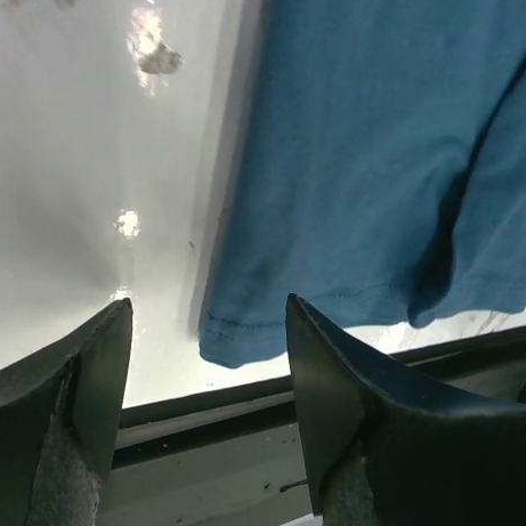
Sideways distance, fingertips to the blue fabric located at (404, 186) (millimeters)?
78 millimeters to the right

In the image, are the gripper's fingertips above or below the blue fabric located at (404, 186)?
Below

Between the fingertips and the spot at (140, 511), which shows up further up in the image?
The fingertips

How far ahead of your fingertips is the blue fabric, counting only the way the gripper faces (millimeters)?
Roughly 52 millimeters

